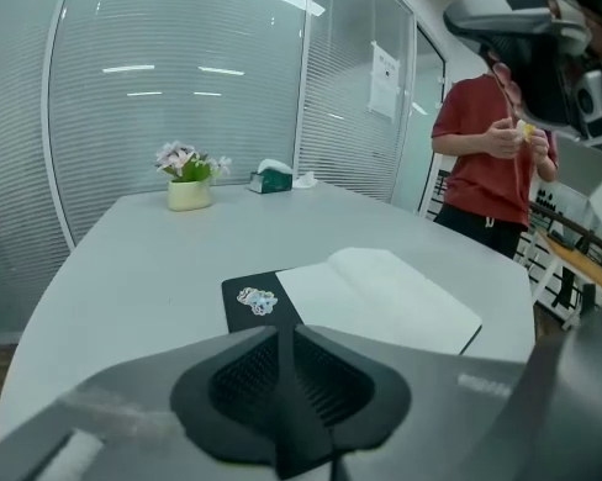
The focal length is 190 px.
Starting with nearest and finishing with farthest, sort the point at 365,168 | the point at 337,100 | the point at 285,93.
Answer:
the point at 285,93 → the point at 337,100 → the point at 365,168

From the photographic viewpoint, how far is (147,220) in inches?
13.94

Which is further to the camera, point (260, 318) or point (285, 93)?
point (285, 93)

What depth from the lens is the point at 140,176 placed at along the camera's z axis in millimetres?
511

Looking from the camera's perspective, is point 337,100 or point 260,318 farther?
point 337,100

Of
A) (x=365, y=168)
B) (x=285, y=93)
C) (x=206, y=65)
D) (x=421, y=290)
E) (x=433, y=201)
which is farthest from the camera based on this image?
(x=433, y=201)

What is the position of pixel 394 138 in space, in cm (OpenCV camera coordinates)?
(71.3, -74.6, 122.0)

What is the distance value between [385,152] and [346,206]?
95.0cm

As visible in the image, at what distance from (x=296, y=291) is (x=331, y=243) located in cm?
15.9

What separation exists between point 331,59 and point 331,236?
0.946 m

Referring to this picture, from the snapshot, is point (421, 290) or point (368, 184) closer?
point (421, 290)

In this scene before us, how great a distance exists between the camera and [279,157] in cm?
81.3

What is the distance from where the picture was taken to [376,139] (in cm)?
112.1

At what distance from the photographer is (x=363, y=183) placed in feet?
4.033

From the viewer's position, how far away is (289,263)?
11.17 inches

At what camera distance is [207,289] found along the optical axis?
212mm

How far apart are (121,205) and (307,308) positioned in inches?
24.61

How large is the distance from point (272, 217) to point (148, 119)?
58.1 cm

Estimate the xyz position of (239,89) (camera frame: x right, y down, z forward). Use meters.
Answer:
(-0.225, -0.594, 0.570)

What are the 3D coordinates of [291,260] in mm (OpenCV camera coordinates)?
(-14, 32, 290)

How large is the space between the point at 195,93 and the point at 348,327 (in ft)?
2.669

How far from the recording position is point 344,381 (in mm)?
72

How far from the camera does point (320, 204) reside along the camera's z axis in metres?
0.592
